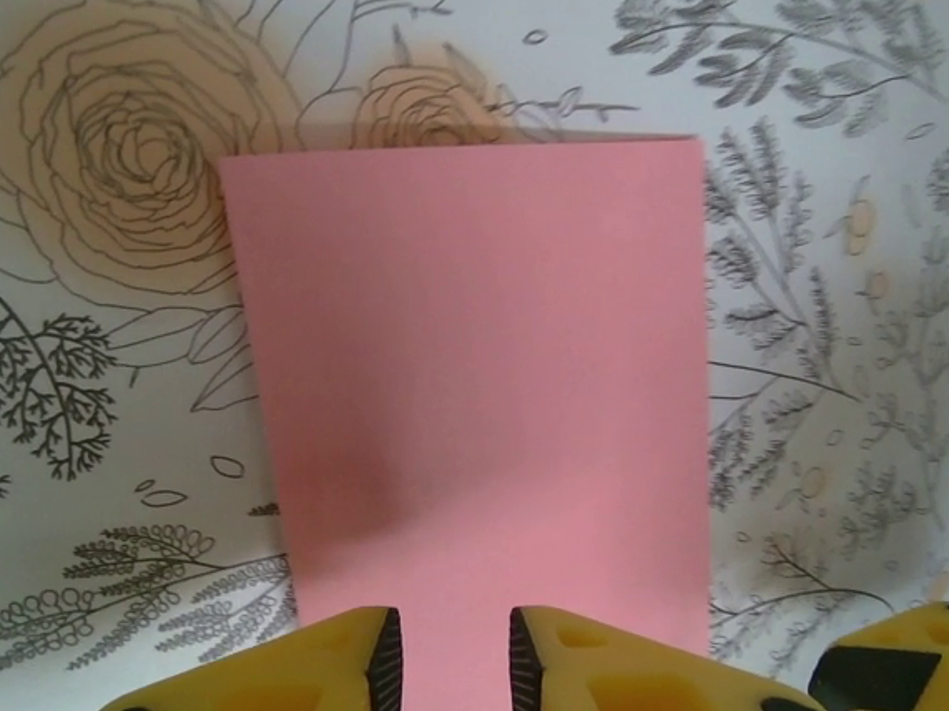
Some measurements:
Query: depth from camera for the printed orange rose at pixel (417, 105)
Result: 10.4 cm
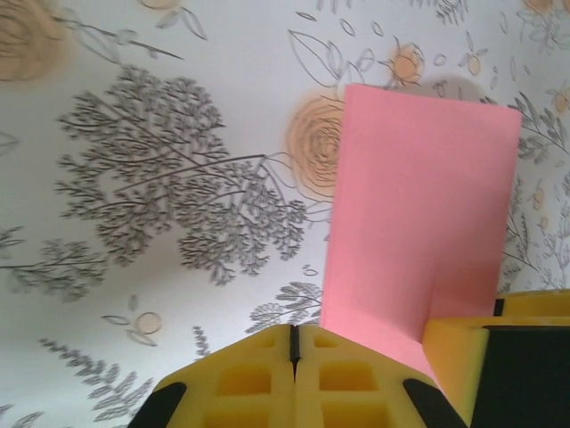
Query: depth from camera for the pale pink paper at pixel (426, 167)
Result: 15.6 cm
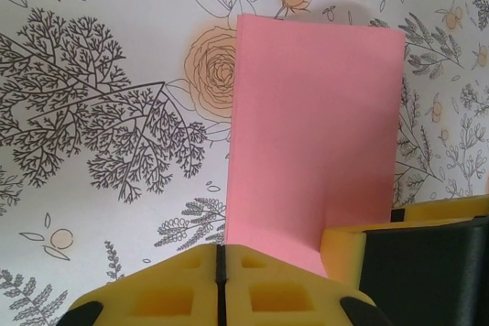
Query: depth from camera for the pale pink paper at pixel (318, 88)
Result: 16.8 cm
